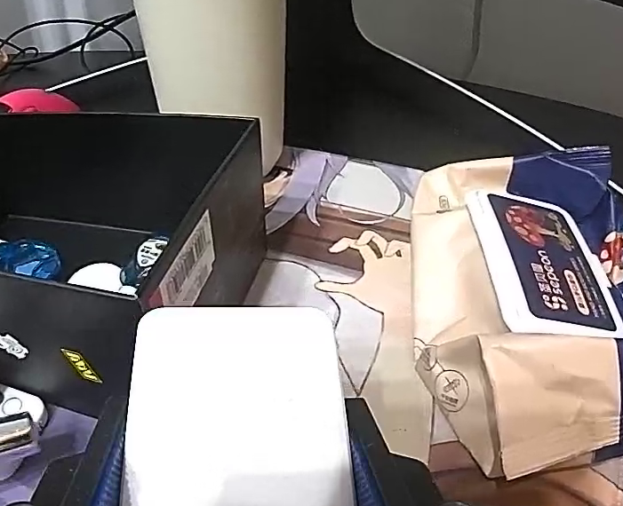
<question>Not the pixel distance, the real one: how far is the spot at pixel column 620, row 238 from the spot at pixel column 161, row 275? (in cm)</question>
<answer>It comes to 21.8 cm.</answer>
<question>how far is the spot at pixel column 601, row 74 from the spot at pixel column 320, row 487 in real life
(in cm)</question>
<answer>approx 49.1 cm</answer>
<question>What's the depth to the spot at pixel column 320, row 487? (in cm)</question>
<answer>Looks like 9.6 cm.</answer>
<question>What is the distance between the spot at pixel column 310, row 427 and the spot at pixel column 427, row 373, measured point to point? (in cm)</question>
<answer>11.0 cm or so.</answer>
<question>Along the viewing direction, how far away is the spot at pixel column 161, row 275? (in cm)</question>
<answer>It's 15.6 cm away.</answer>
<question>Estimate depth: the spot at pixel column 427, row 373. (in cm)</question>
<answer>I'd estimate 20.3 cm.</answer>
